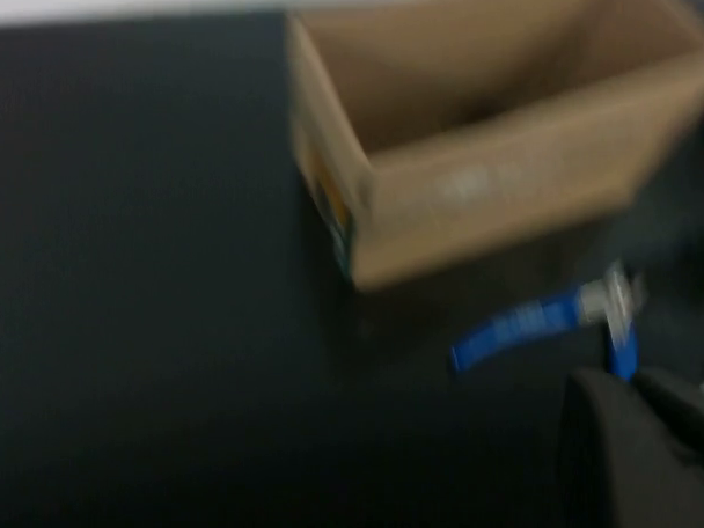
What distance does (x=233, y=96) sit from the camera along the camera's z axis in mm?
486

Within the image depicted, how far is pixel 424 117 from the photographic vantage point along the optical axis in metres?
0.463

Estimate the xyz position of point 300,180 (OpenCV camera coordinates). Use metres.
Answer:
(-0.033, -0.054, 0.451)

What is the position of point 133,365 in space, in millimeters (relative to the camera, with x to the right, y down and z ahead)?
(-119, 55, 385)

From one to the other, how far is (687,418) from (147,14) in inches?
20.27

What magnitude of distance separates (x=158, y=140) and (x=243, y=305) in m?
0.136

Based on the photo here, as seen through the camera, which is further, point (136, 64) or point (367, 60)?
point (136, 64)

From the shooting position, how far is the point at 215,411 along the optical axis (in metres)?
0.373

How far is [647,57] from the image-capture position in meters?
0.392

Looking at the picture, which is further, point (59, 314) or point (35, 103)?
point (35, 103)

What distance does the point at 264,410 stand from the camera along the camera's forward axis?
14.75 inches

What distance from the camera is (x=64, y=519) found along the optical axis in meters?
0.346

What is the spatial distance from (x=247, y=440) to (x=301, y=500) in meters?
0.042

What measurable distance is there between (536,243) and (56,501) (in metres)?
0.302

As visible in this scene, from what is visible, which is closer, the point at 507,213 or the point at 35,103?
the point at 507,213

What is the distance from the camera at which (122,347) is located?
15.33 inches

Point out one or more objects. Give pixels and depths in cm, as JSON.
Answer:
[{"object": "pliers", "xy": [542, 322], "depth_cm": 40.5}]

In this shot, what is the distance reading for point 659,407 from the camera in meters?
0.096
